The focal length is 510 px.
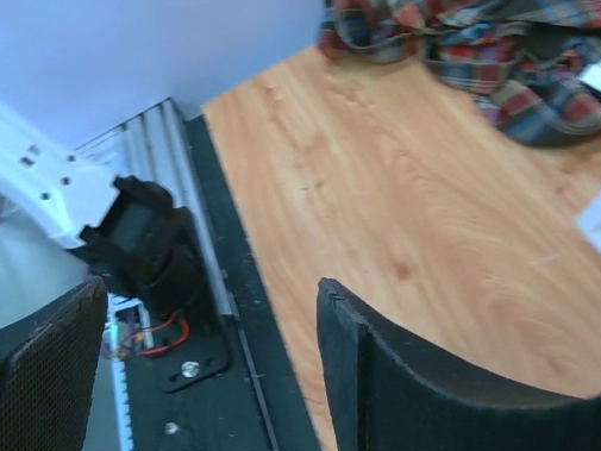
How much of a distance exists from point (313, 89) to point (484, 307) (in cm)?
32.2

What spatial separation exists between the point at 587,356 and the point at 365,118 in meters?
0.299

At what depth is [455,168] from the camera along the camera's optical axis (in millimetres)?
486

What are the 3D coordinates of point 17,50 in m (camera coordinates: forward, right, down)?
(0.571, -0.339, -0.210)

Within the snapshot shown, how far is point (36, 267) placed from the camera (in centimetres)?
59.3

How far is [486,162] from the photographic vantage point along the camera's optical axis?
0.479m

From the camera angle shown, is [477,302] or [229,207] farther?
[229,207]

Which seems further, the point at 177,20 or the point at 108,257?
the point at 177,20

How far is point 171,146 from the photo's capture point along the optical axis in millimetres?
635

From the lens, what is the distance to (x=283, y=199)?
0.529 m

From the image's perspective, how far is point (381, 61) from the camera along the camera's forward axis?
22.91 inches

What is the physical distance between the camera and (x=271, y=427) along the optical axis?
0.412 meters

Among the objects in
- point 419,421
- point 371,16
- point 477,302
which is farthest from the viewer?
point 371,16

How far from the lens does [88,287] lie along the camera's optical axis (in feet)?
0.421

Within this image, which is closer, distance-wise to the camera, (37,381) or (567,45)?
(37,381)

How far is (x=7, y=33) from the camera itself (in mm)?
554

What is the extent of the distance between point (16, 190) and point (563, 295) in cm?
39.9

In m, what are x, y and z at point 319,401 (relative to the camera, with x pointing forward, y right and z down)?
(0.405, 0.014, 0.138)

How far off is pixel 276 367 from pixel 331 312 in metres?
0.328

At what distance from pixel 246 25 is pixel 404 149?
11.15 inches

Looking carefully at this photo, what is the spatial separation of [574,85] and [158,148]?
44.8 centimetres

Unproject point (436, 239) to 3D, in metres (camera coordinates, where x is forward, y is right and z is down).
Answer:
(0.452, 0.113, 0.012)

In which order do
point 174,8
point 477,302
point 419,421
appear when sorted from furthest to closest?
point 174,8
point 477,302
point 419,421
